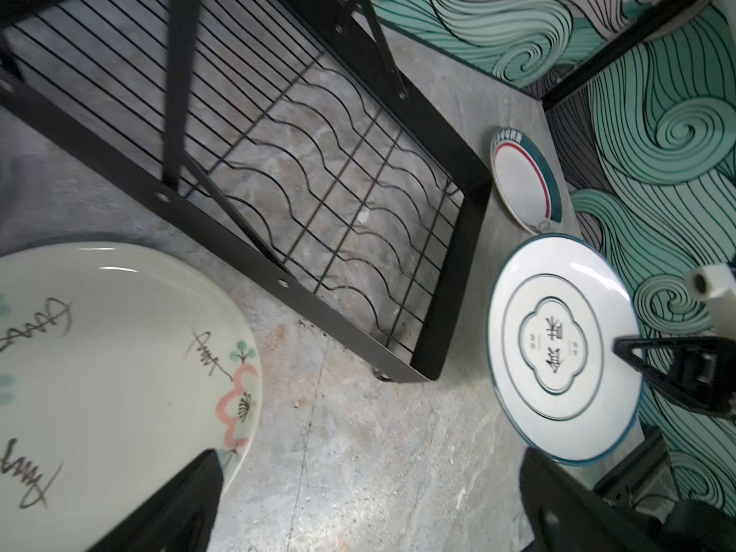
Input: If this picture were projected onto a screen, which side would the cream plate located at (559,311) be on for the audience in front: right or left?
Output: Right
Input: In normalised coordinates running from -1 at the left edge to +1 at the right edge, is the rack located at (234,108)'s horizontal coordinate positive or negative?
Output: Negative
